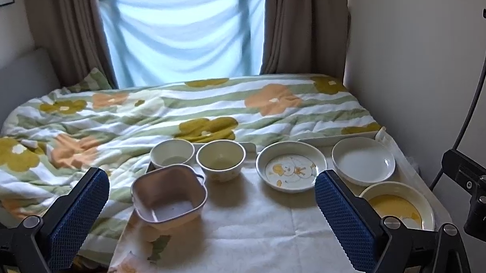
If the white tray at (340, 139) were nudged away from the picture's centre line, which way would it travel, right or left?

Right.

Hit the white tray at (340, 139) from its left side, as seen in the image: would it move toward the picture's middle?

No.

